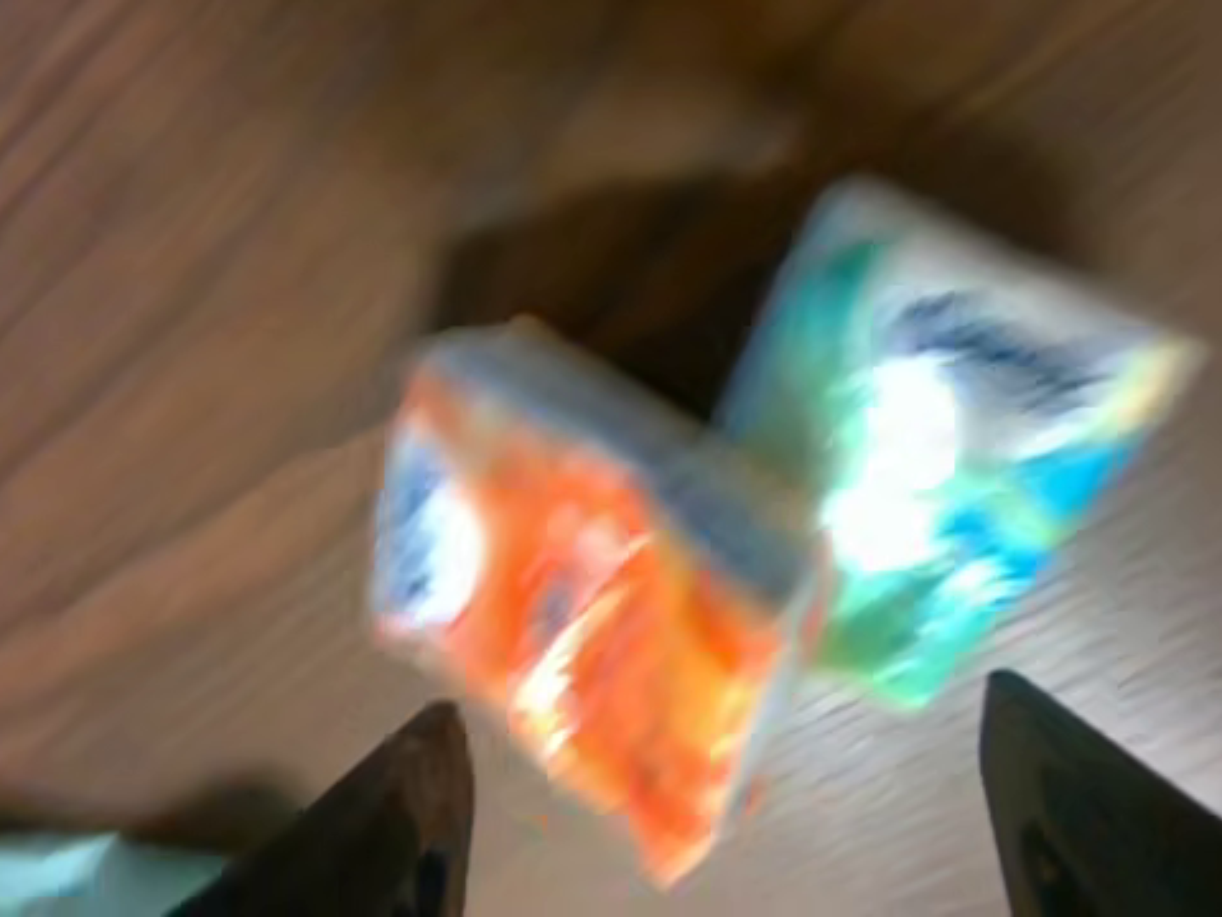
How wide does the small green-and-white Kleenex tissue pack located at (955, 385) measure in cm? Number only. 5.4
